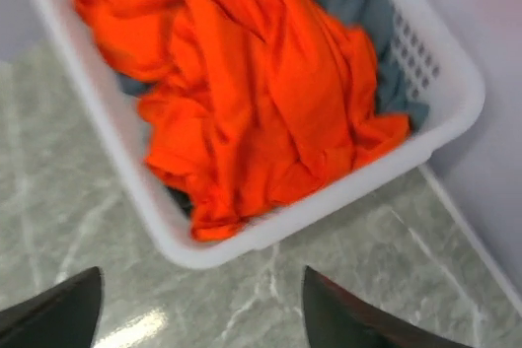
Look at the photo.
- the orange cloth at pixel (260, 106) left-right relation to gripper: right
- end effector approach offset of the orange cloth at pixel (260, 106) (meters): 0.209
